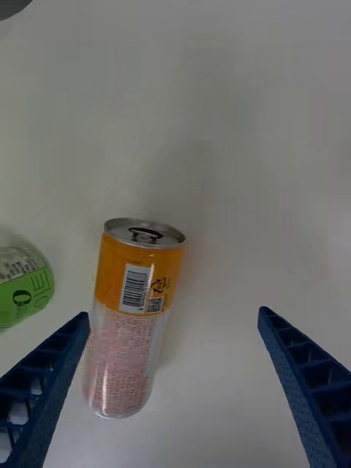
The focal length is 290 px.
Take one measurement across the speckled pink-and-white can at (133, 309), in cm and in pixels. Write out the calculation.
Real size ~ 13.3 cm
Endpoints: (118, 417), (146, 221)
Size in the image = sqrt((146 - 118)**2 + (417 - 221)**2) = 198 px
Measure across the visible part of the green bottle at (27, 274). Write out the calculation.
Real size ~ 6.7 cm
Endpoints: (27, 240), (27, 318)
Size in the image = 318 - 240 = 78 px
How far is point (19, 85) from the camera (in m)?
0.222
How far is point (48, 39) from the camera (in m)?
0.205
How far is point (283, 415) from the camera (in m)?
0.203
